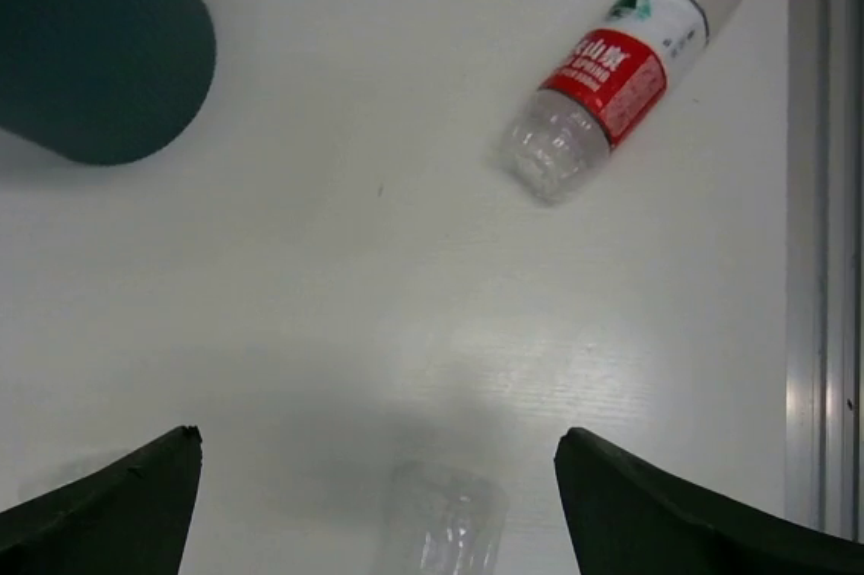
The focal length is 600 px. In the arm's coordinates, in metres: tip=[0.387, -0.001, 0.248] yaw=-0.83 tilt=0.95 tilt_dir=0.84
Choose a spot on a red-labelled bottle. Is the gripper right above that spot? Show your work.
Red-labelled bottle: pixel (606, 85)
Where the gripper would land: (434, 415)
Gap right in the picture ≈ 0.106 m
Gap up in the picture ≈ 0.189 m
Picture right, in the arm's axes = (cos(yaw), sin(yaw)) = (cos(-0.83), sin(-0.83)) = (0.675, -0.738)
Picture up, in the arm's axes = (-sin(yaw), cos(yaw)) = (0.738, 0.675)
Move = gap right × picture right + gap up × picture up = 0.106 × (0.675, -0.738) + 0.189 × (0.738, 0.675) = (0.211, 0.049) m
Goal = tip + move = (0.387, -0.001) + (0.211, 0.049) = (0.598, 0.048) m
Distance to move = √(0.211² + 0.049²) = 0.217 m
Lined up (within 0.02 m)? 0.217 ≥ 0.02, so no
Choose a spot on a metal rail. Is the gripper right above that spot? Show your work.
Metal rail: pixel (819, 283)
Where the gripper would land: (434, 415)
Gap right in the picture ≈ 0.260 m
Gap up in the picture ≈ 0.085 m
Picture right, in the arm's axes = (cos(yaw), sin(yaw)) = (cos(-0.83), sin(-0.83)) = (0.675, -0.738)
Picture up, in the arm's axes = (-sin(yaw), cos(yaw)) = (0.738, 0.675)
Move = gap right × picture right + gap up × picture up = 0.260 × (0.675, -0.738) + 0.085 × (0.738, 0.675) = (0.238, -0.135) m
Goal = tip + move = (0.387, -0.001) + (0.238, -0.135) = (0.625, -0.136) m
Distance to move = √(0.238² + (-0.135)²) = 0.274 m
Lined up (within 0.02 m)? 0.274 ≥ 0.02, so no
